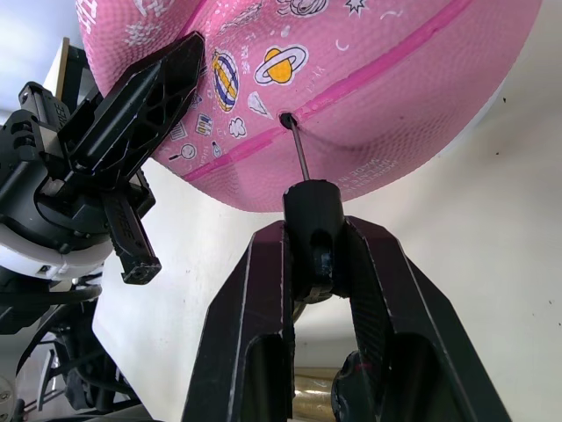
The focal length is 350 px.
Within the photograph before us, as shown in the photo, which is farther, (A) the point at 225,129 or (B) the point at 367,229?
(A) the point at 225,129

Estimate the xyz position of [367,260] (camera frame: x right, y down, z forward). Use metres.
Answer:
(0.019, 0.011, 0.073)

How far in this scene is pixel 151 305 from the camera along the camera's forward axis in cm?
40.1

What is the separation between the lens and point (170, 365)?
348mm

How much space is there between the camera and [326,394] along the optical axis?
0.183 metres

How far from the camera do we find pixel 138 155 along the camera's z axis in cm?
14.2

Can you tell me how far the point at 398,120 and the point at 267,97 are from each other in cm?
4.2

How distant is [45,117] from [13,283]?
0.076 meters

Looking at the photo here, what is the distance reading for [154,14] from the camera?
0.347 feet

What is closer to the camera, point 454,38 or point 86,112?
point 454,38

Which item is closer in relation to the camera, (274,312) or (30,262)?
(274,312)

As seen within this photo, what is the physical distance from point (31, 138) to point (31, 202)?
0.025m

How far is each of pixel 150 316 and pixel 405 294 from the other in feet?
1.286

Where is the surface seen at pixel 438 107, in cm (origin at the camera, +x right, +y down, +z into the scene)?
(4.8, -3.0, 10.3)

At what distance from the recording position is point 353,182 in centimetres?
13.4

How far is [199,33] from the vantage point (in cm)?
11.6

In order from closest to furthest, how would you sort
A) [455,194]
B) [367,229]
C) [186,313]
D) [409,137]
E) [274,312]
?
1. [274,312]
2. [367,229]
3. [409,137]
4. [455,194]
5. [186,313]

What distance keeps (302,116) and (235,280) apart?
0.062 meters

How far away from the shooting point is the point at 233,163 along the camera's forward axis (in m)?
0.139

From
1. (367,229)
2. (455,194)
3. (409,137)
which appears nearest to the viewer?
(367,229)

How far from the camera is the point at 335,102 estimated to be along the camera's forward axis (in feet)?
0.338

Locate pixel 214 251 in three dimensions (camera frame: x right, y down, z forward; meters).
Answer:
(-0.059, 0.040, 0.314)

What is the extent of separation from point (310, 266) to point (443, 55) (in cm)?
6.6
